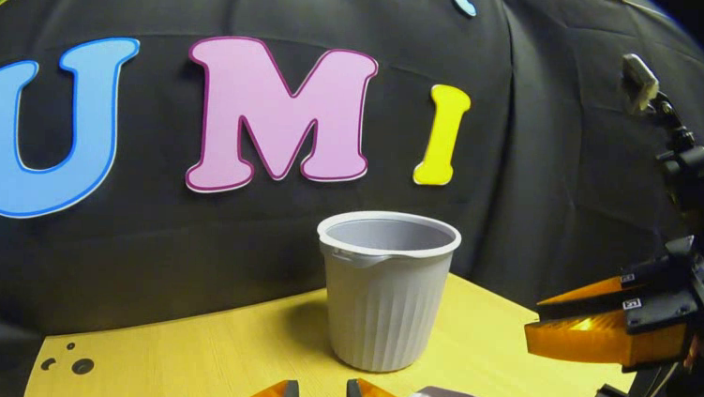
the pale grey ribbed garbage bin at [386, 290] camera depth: 15.7 inches.
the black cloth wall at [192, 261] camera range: 20.5 inches.
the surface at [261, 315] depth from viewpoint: 23.7 inches.
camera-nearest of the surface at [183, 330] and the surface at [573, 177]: The surface at [183, 330].
